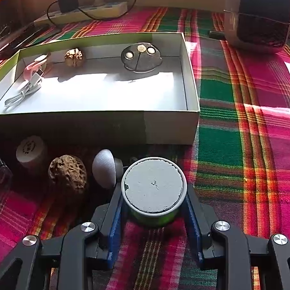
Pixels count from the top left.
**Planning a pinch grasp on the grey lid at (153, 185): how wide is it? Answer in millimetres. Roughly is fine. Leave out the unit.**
34

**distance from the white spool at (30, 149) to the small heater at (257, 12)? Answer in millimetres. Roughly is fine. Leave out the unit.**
329

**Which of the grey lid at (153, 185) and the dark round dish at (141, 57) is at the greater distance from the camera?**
dark round dish

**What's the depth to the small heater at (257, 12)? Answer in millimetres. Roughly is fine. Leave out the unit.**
215

